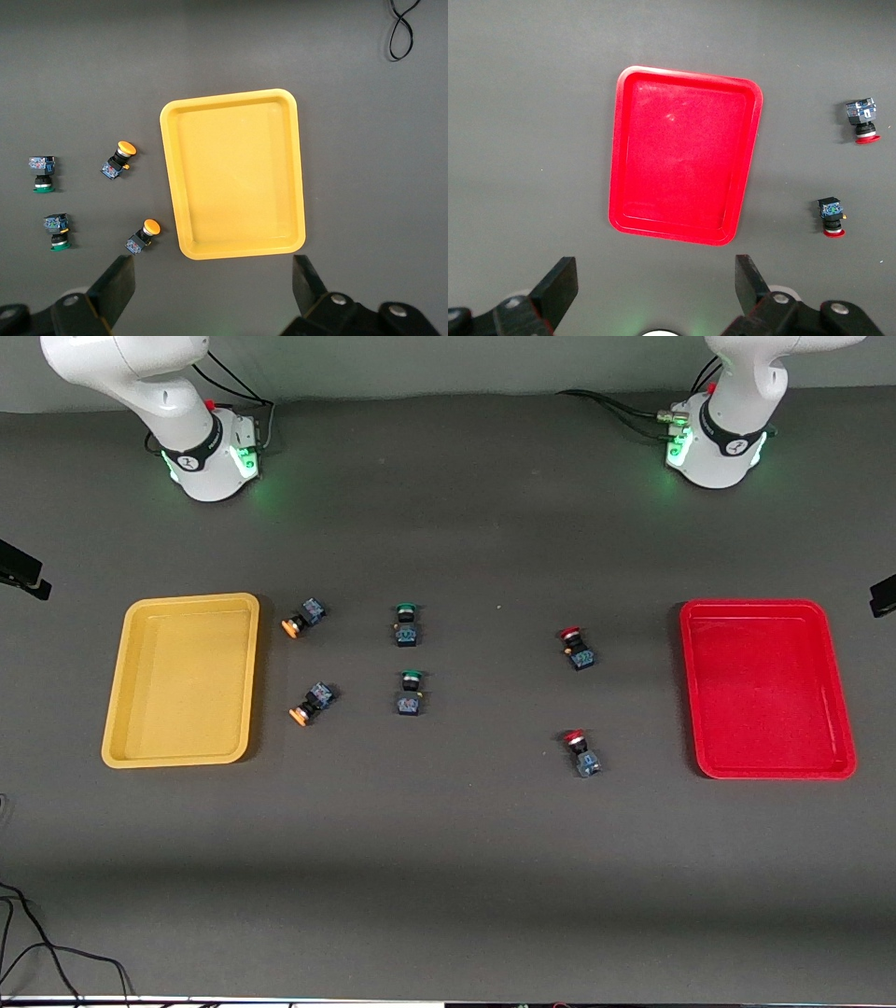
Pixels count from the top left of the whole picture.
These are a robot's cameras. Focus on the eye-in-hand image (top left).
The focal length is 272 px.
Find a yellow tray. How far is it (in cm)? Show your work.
Location: (234, 176)
Opposite edges: (226, 95), (244, 256)
Apparent size = √((244 − 226)² + (256 − 95)²) = 162 px
Physical size ≈ 33.3 cm
Distance from the camera = focal length × physical size ÷ apparent size = 272 × 33.3 ÷ 162 = 55.9 cm
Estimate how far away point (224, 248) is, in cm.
58.2
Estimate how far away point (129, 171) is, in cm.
58.5
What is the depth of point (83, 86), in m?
0.557
